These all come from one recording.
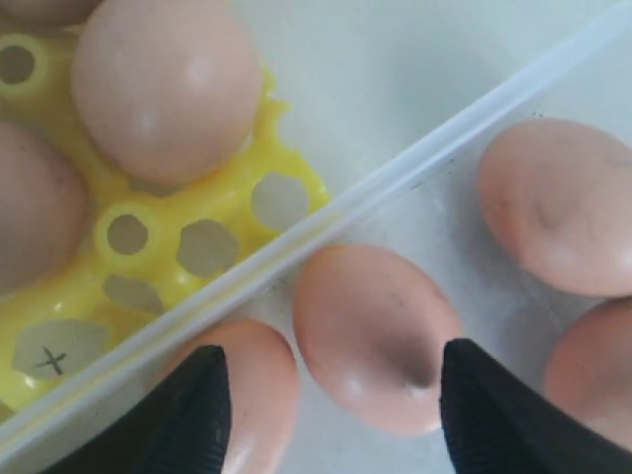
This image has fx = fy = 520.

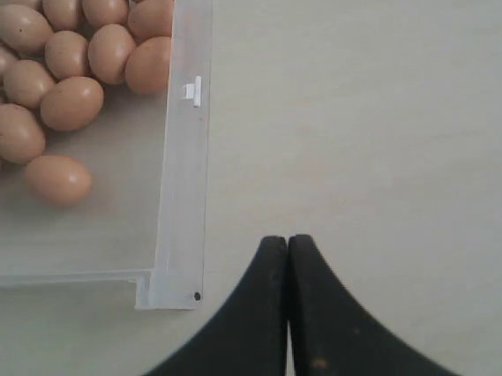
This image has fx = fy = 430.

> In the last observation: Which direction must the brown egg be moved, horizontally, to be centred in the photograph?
right
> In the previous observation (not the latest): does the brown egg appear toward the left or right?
right
